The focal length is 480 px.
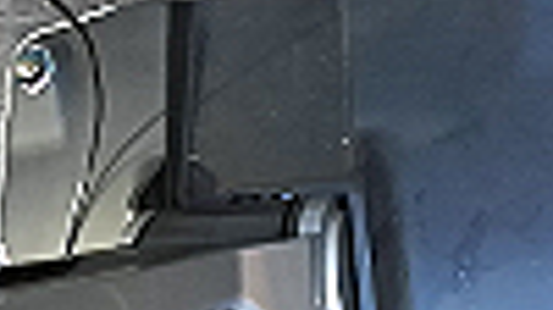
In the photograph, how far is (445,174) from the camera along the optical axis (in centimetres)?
38.1

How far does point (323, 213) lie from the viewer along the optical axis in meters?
0.35

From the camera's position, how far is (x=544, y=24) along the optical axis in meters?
0.38

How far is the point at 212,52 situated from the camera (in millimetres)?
522

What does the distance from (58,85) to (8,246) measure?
189 millimetres

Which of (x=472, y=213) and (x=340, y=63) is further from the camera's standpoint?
(x=340, y=63)

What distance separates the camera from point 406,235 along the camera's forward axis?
1.246ft

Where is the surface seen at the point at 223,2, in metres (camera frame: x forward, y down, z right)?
(0.534, -0.168, -0.058)

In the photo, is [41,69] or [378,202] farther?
[41,69]

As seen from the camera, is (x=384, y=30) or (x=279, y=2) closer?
(x=384, y=30)

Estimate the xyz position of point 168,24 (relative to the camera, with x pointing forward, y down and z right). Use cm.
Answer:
(50.9, -13.7, -11.4)

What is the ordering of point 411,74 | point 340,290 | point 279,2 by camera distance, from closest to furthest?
point 340,290
point 411,74
point 279,2

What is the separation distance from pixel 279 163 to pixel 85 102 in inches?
9.08

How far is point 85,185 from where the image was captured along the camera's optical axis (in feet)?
1.67

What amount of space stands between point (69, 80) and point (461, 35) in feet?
1.34

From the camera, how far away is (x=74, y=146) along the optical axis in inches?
20.55

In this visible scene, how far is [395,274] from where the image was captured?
1.231 ft

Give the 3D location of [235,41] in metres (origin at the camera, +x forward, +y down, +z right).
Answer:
(0.515, -0.120, -0.044)

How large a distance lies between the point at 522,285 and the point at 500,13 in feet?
0.69

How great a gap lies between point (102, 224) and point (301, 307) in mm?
266

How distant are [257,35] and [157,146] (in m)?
0.15

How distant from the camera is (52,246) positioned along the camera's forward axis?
512 millimetres

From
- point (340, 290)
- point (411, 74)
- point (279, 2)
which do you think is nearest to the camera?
point (340, 290)
